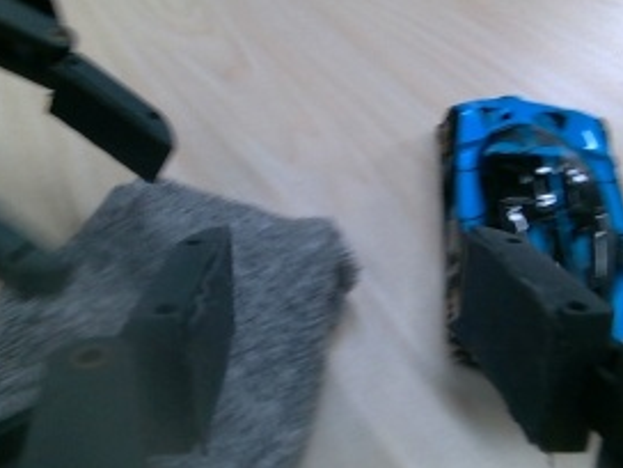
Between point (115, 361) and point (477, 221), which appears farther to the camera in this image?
point (477, 221)

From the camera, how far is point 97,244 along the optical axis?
0.18 m

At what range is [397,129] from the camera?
0.825 feet

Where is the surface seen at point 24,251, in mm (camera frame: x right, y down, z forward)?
(-67, 4, 114)

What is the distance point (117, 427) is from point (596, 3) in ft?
1.25

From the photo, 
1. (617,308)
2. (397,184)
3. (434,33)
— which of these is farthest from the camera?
(434,33)

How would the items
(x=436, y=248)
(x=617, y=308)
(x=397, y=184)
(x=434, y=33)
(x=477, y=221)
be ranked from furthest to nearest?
1. (x=434, y=33)
2. (x=397, y=184)
3. (x=436, y=248)
4. (x=477, y=221)
5. (x=617, y=308)

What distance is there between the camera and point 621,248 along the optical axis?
0.17 meters

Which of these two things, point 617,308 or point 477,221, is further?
point 477,221

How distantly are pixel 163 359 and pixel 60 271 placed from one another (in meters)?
0.06

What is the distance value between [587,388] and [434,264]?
0.12 m

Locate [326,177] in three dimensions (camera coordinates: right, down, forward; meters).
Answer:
(0.007, -0.026, 0.231)

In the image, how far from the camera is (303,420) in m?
0.15

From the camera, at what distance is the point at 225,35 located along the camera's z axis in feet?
1.04

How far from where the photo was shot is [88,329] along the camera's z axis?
16.3 cm

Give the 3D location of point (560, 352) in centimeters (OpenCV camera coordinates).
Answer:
(3.6, 1.7, 7.2)

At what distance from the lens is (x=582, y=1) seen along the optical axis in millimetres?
328

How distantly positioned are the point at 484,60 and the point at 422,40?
0.04m

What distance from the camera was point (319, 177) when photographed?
231 millimetres

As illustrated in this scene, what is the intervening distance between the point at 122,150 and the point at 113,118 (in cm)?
1.2

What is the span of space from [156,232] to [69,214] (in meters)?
0.07

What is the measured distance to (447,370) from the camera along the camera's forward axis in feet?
0.56

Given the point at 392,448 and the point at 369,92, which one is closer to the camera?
the point at 392,448
